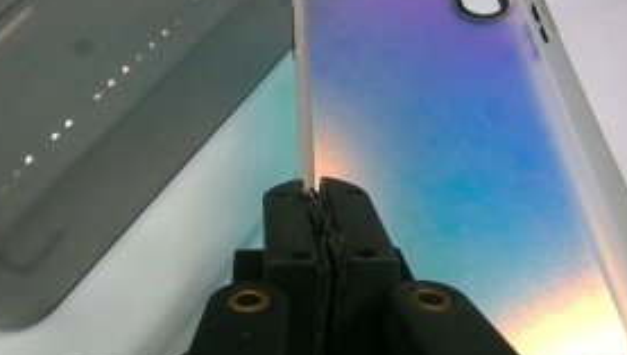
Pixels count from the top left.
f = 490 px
Where in the image can you see a phone case?
Answer: (465, 148)
